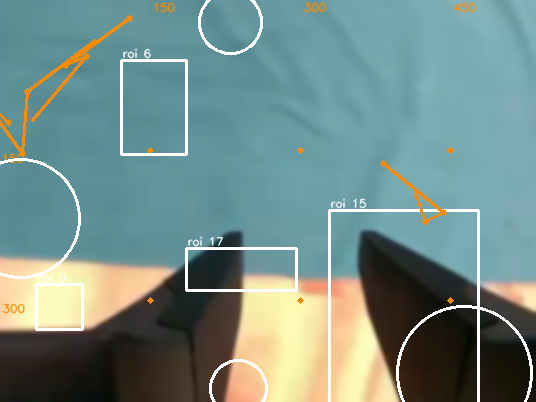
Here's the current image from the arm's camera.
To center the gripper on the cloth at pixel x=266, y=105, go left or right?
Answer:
Going by the photo, left.
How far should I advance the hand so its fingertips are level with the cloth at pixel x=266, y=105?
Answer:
19.2 centimetres forward.
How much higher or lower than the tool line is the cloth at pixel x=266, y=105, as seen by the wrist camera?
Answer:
1.0 centimetres up.
